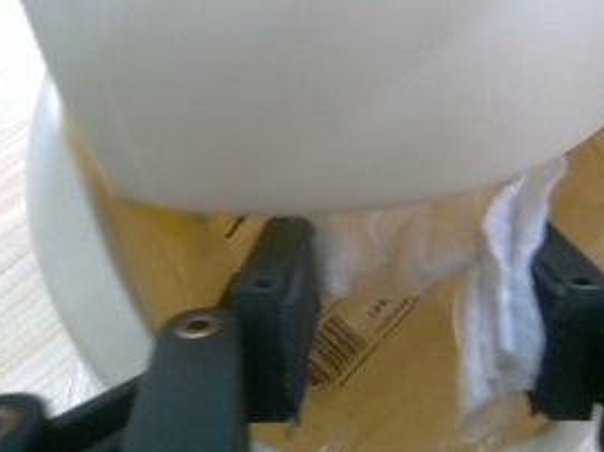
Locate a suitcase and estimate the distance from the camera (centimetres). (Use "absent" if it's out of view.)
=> absent
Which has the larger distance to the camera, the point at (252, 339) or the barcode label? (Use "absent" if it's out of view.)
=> The barcode label.
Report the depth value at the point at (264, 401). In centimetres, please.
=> About 7.6 cm.
